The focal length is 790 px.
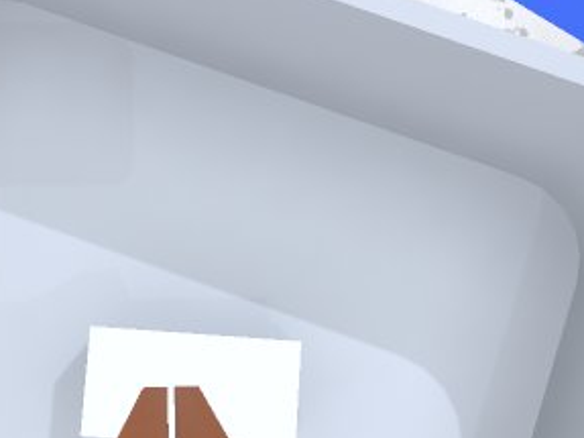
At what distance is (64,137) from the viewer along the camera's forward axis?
0.24 metres

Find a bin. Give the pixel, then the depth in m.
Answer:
[188, 172], 0.241 m

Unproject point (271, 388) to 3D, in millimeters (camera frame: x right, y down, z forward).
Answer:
(-6, 45, 213)

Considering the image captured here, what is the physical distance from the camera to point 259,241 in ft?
0.79

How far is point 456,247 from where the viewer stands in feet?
0.81

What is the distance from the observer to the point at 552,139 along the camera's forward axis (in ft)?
0.71

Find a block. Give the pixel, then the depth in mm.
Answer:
(218, 365), 212 mm

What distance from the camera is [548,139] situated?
0.22m

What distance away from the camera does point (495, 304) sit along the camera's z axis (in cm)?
24.6

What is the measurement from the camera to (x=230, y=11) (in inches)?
7.87

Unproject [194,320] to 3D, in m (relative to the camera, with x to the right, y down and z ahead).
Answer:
(-0.029, 0.030, 0.234)

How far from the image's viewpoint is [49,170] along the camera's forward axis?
236 millimetres
